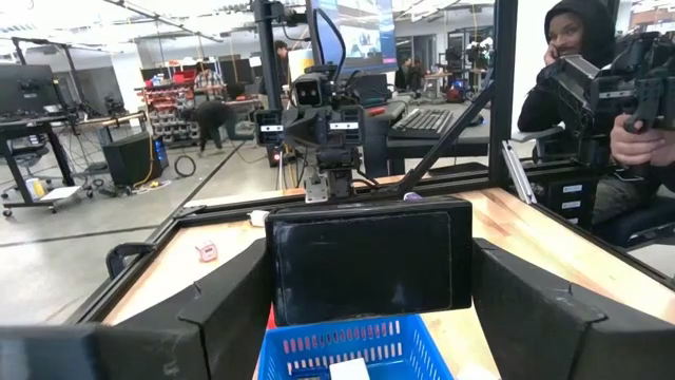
- please estimate depth for the spot at pixel 502,21
Answer in metres. Tell me briefly.
- Estimated at 0.68 m.
- distance camera the spot at pixel 88,227
Answer in metres. Answer in a sentence.
- The camera is 2.98 m from the spot at pixel 88,227.
- What's the camera's distance to the spot at pixel 506,360? Answer in metres. Answer in a sentence.
- That's 0.08 m.
- Checking: how far is the spot at pixel 388,26 from my camera right now? Answer in metres. Tell me briefly.
- 1.45 m.
- Is the spot at pixel 147,89 set back farther from the camera than the spot at pixel 431,129? (Y/N)
- Y
